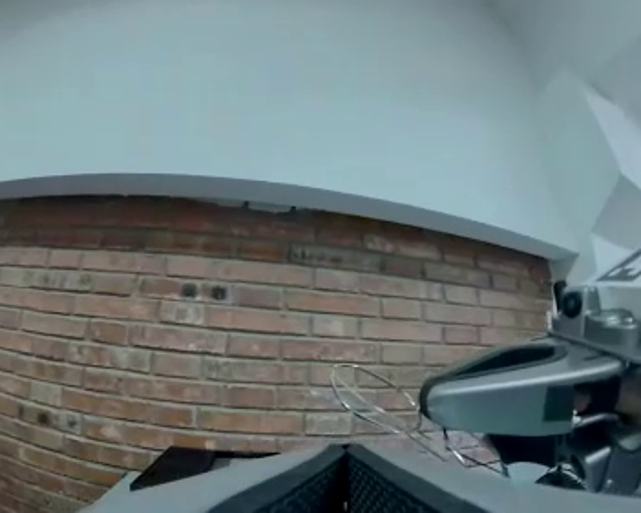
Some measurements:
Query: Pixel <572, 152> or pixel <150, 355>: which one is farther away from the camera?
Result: Pixel <572, 152>
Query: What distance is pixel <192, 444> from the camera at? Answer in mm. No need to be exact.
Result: 521 mm
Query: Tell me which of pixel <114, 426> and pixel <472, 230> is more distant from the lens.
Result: Pixel <472, 230>
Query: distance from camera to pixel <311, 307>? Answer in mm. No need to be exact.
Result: 670 mm
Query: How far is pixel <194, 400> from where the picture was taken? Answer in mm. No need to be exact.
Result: 559 mm
